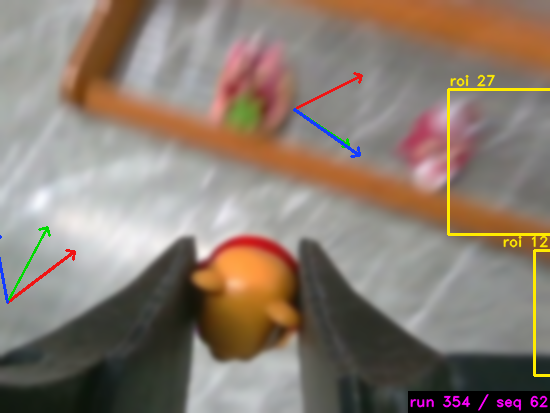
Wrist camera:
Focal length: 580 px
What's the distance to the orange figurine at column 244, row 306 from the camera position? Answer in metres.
0.126

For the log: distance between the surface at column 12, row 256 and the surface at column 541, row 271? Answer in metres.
0.359

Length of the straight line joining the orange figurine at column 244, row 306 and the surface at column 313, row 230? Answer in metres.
0.270

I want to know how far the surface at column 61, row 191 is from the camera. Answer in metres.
0.413

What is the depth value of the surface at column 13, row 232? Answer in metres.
0.408

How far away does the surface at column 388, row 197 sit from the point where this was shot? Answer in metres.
0.373

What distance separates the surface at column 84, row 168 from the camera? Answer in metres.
0.417

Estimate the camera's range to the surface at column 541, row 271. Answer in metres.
0.379

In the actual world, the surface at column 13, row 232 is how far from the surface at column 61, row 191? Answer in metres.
0.043

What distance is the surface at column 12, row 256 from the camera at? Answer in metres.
0.404

